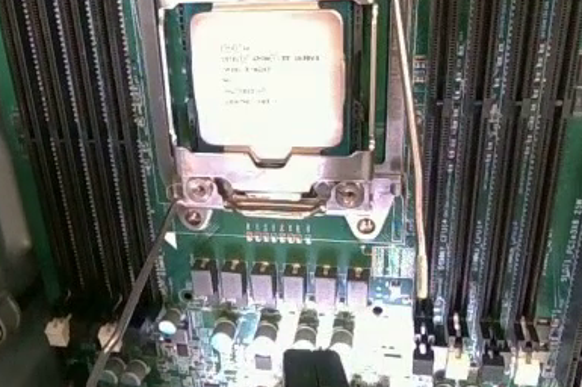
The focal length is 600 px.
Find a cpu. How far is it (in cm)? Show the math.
Location: (268, 76)
Edges: (193, 88), (345, 82)
Size in the image = √((345 - 193)² + (88 - 82)²) = 152 px
True size ≈ 4.4 cm
Depth = focal length · true size / size in the image = 600 · 4.4 / 152 = 17.4 cm
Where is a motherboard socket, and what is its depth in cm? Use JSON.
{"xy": [165, 76], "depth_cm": 17.4}
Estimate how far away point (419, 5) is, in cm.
15.6
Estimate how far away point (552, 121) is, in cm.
16.2
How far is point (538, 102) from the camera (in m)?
0.161
